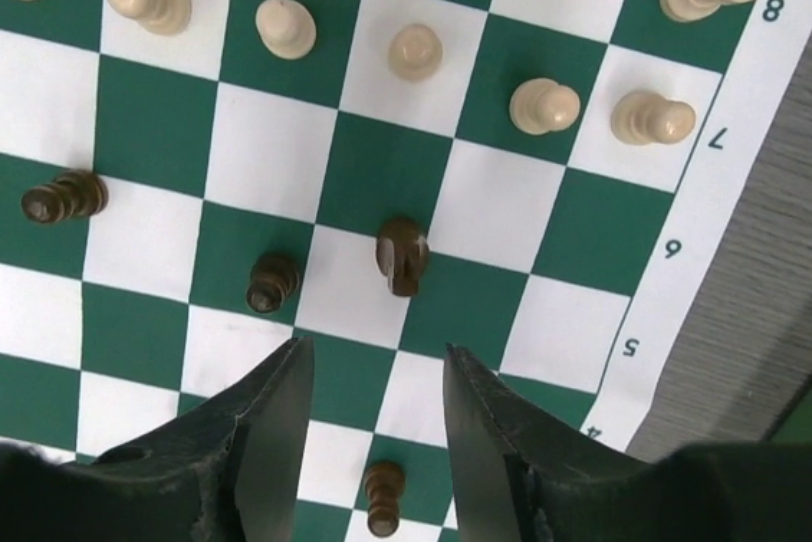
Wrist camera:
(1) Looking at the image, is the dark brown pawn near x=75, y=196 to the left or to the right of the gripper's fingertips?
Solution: left
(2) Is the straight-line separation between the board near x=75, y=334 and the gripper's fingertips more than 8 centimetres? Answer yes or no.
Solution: yes
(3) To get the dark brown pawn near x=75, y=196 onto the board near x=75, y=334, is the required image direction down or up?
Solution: down
